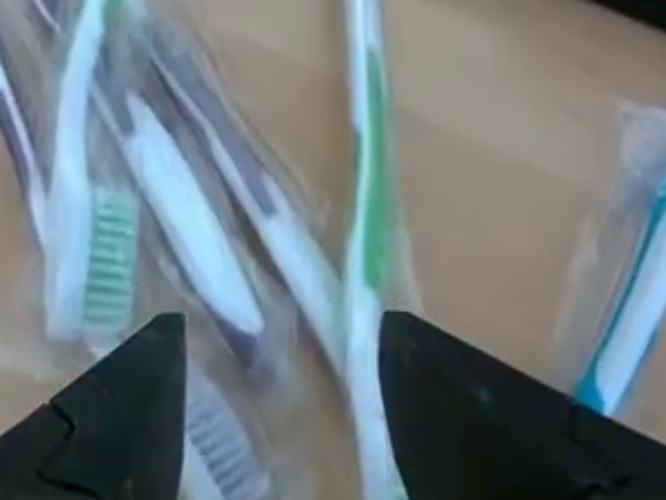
Question: Say the depth of the surface at (14, 178). A rough figure will do.
Answer: 153 mm

Question: In three-dimensional space, how far apart are the surface at (14, 178) and the surface at (185, 106)? A rough figure will do.
Answer: 43 mm

Question: camera to the surface at (185, 106) distance pls
A rough figure will do.
Answer: 166 mm

Question: how far away is the surface at (234, 106) from the camera in this shot
A rough figure will do.
Answer: 176 mm

Question: Give the depth of the surface at (279, 21) relative to the camera. A rough figure will do.
Answer: 189 mm

Question: The surface at (355, 149): less than 100 mm from camera? (yes/no)
Answer: no

Question: Depth to the surface at (66, 256), please. A rough figure will do.
Answer: 132 mm

Question: What's the depth to the surface at (615, 319)? A rough figure will do.
Answer: 173 mm

